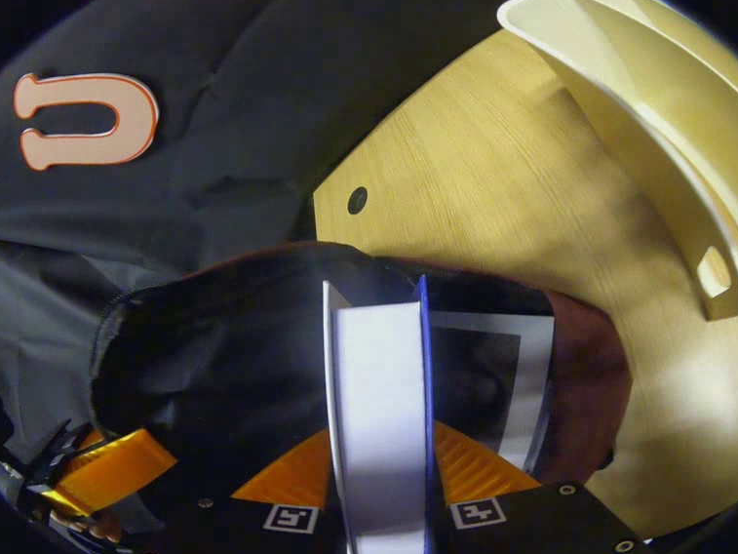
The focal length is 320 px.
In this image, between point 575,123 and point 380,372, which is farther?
point 575,123

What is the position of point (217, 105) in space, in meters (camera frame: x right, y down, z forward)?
(-0.220, -0.288, 0.355)

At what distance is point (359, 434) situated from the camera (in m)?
0.104

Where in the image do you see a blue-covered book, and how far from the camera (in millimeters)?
[379,392], 109 millimeters

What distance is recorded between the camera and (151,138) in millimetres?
370

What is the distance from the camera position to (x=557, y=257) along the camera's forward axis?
0.844ft

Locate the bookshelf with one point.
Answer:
[681,129]

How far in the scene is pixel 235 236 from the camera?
0.623 m

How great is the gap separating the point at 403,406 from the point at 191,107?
1.625ft

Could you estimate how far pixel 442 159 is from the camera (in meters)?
0.382

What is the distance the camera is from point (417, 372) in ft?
0.359

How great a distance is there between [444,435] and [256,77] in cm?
47.8

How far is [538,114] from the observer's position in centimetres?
26.9

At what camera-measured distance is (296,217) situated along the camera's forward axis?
0.656 meters

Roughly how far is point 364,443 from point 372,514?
38mm

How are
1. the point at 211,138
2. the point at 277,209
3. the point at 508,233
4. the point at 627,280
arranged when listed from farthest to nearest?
the point at 277,209
the point at 211,138
the point at 508,233
the point at 627,280

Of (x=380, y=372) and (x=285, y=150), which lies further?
(x=285, y=150)

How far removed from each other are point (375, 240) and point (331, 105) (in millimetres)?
255

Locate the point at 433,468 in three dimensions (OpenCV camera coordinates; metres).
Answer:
(0.024, 0.079, 0.093)
